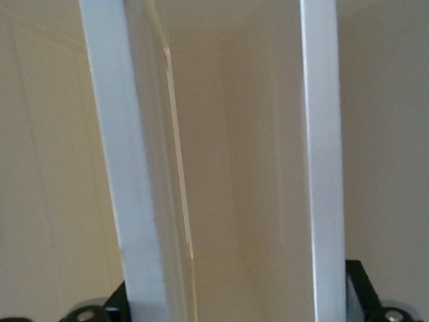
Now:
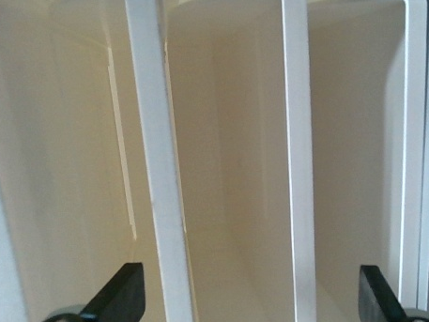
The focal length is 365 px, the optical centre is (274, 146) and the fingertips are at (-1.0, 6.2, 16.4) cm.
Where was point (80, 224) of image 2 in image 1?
[47, 264]
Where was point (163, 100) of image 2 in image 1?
[132, 93]
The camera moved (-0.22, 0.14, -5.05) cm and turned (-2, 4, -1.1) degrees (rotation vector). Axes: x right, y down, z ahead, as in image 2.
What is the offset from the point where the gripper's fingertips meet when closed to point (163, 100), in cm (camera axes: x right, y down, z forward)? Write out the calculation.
Match in image 1: (132, 93)
Lens distortion: small
With the camera's turn undone = (132, 93) rotated by (2, -4, 1.1) degrees = (102, 75)
Parallax in x = 102 − 163 = -61 px
Pixels from centre = 102 − 274 = -172 px
Depth = (focal length × move right − pixels from centre × move ahead) / parallax = (365 × (-0.22) − (-172) × (-5.05)) / (-61) = (-80.3 − 868.6) / (-61) = -948.9 / (-61) = 15.6 cm
Right of the camera = (x − centre x) × depth / focal length = (163 − 274) × 15.6 / 365 = -4.7 cm
Down from the camera = (y − centre y) × depth / focal length = (100 − 146) × 15.6 / 365 = -2.0 cm
Offset = (right, down, depth) − fingertips = (-4.7, -2.0, 15.6) − (-1.0, 6.2, 16.4) = (-3.7, -8.2, -0.8) cm
Would the fingertips close on that exact spot? no
